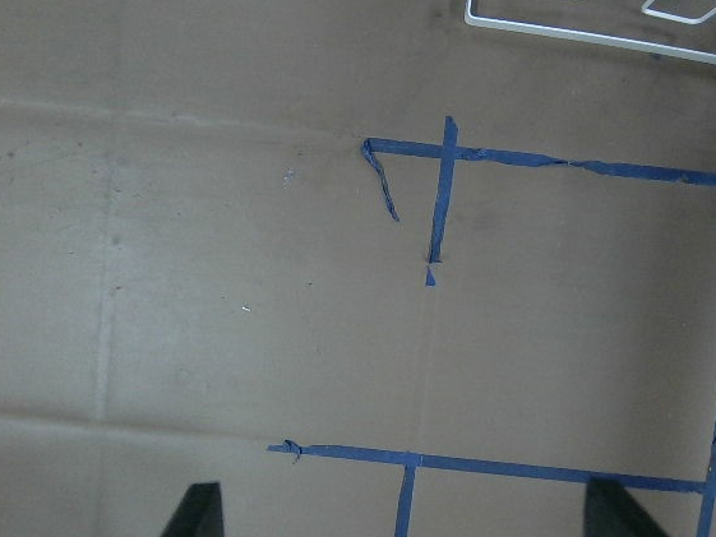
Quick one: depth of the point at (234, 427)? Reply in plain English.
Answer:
I'd estimate 464 mm.
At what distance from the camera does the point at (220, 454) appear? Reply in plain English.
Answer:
That's 466 mm.
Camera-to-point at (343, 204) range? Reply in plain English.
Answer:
Close to 452 mm.
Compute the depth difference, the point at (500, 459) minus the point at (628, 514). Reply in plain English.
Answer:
The point at (500, 459) is 342 mm farther back.
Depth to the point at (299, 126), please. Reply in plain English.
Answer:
Looks like 448 mm.
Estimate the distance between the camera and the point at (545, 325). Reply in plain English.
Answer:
The point at (545, 325) sits about 458 mm away.
